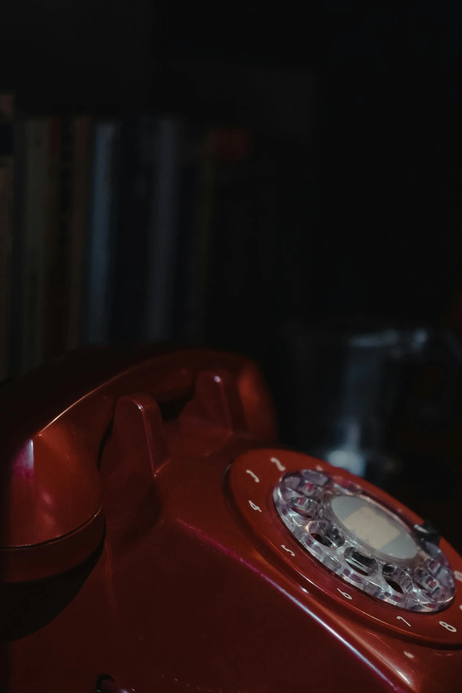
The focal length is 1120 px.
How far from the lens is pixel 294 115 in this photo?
47.5 inches

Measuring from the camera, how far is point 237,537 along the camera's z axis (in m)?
0.57

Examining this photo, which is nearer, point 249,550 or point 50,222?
point 249,550

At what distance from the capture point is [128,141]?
3.01 feet

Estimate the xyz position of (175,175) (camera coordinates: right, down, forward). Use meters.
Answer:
(-0.05, -0.14, 0.95)

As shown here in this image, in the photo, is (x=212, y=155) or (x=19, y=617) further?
(x=212, y=155)

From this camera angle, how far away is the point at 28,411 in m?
0.57

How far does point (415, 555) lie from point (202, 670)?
16 cm

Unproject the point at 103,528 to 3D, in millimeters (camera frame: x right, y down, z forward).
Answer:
(-64, 92, 571)

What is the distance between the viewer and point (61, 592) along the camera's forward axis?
573mm

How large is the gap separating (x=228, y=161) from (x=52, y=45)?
0.21 metres

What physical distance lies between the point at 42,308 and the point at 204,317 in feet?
0.68

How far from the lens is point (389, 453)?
101cm

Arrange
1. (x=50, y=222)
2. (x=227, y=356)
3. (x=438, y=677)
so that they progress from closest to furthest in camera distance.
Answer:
(x=438, y=677) < (x=227, y=356) < (x=50, y=222)

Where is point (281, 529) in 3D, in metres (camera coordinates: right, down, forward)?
(0.03, 0.10, 0.59)

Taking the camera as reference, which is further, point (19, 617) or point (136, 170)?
point (136, 170)

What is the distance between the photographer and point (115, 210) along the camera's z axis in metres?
0.92

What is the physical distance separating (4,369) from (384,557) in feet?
1.15

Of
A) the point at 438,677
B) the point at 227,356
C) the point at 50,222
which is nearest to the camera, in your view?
the point at 438,677

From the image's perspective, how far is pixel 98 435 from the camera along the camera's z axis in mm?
592

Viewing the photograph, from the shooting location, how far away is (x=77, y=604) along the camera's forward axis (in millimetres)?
571

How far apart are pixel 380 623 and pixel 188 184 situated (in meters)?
0.53

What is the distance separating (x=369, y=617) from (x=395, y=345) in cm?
45
